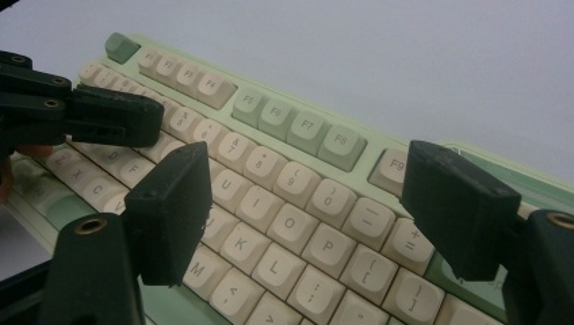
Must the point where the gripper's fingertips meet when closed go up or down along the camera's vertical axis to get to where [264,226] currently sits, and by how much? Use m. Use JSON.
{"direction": "down", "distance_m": 0.023}

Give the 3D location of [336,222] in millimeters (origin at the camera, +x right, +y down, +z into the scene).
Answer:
(22, 26, 128)

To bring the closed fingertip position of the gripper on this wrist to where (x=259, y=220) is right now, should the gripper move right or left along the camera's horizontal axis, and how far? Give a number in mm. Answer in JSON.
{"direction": "left", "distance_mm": 21}

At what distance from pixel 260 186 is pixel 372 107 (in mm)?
100

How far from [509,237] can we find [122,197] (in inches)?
6.31

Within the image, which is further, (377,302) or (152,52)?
(152,52)

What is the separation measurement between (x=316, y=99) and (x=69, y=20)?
0.948 ft

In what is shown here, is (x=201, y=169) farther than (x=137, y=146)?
No

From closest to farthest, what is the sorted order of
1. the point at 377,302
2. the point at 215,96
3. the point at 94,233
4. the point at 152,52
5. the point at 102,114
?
1. the point at 94,233
2. the point at 377,302
3. the point at 102,114
4. the point at 215,96
5. the point at 152,52

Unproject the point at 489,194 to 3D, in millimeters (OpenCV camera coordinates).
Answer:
(46, 7, 66)

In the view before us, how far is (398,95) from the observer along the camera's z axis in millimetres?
199

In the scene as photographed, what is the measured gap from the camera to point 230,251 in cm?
12.9

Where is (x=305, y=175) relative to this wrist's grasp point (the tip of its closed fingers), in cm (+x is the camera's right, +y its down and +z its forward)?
(0.0, -0.1, 2.4)

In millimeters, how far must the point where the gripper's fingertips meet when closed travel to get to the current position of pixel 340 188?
24

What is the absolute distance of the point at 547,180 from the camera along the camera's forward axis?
4.86 inches

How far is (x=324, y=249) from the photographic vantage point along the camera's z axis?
123 millimetres

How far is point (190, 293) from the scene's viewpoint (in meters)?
0.13

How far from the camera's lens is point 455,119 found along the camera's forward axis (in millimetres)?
183

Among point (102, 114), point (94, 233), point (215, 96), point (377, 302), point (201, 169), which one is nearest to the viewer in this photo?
point (94, 233)

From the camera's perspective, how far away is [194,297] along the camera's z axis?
12.5cm

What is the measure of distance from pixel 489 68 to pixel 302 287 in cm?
19.2

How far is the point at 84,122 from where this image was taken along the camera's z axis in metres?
0.14

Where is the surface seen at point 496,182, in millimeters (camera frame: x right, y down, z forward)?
(50, 5, 70)

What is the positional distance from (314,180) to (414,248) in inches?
1.96

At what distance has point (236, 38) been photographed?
25.4 cm

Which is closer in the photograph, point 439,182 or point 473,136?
point 439,182

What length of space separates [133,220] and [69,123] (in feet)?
0.33
